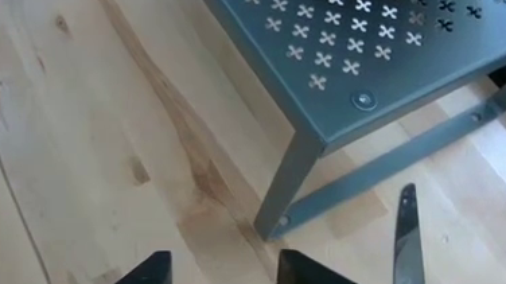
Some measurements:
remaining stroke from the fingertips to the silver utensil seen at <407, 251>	6.3 in
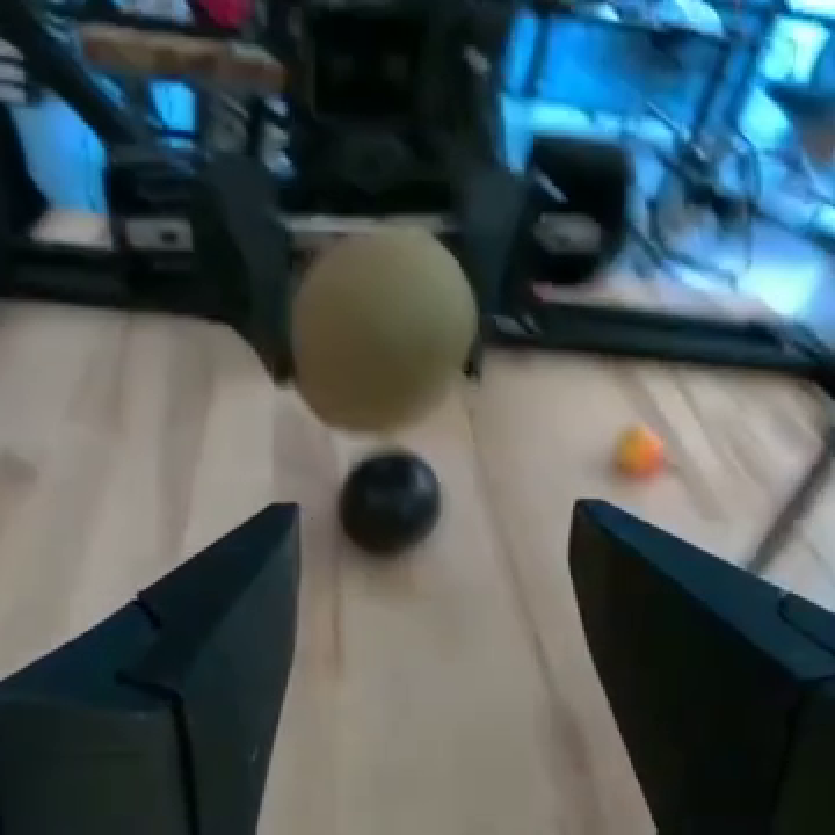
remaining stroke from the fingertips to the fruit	3.4 in
